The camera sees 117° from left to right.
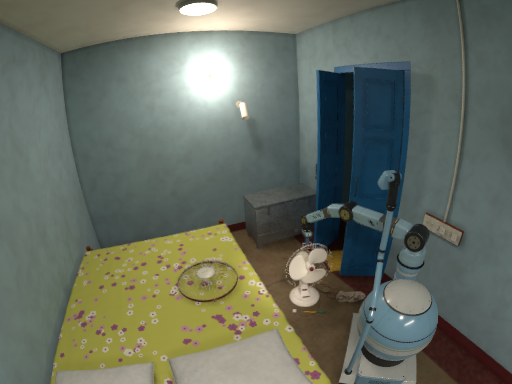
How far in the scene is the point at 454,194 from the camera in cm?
139.9

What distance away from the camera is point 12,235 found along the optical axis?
1.000 m

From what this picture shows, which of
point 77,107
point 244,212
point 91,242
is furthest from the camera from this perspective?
point 244,212

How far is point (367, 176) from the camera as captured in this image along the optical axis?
197.7 centimetres

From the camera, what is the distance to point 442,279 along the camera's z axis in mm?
1543

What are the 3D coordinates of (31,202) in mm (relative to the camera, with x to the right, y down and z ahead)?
(-1633, 76, 1308)

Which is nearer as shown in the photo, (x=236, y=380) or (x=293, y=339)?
(x=236, y=380)

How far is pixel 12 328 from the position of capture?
736 millimetres

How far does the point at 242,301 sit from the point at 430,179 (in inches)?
64.32

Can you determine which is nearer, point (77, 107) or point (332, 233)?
point (77, 107)

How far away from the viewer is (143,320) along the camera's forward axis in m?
1.357

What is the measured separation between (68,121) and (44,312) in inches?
79.53

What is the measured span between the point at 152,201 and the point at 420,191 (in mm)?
2813

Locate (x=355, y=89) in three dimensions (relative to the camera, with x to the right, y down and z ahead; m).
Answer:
(0.774, -0.798, 1.736)

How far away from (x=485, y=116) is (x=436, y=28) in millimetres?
704

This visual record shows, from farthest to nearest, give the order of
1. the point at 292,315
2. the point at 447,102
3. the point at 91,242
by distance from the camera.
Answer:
the point at 91,242, the point at 292,315, the point at 447,102

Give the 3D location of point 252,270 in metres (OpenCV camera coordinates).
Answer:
(-0.027, 0.596, 1.843)

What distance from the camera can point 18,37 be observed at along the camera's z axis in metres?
0.995

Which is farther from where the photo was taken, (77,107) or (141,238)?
(141,238)

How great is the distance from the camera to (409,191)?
1807mm

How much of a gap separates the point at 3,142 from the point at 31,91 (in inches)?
25.54

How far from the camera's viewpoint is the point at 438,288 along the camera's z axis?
158.1 centimetres

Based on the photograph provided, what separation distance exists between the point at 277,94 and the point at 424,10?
2.049 metres
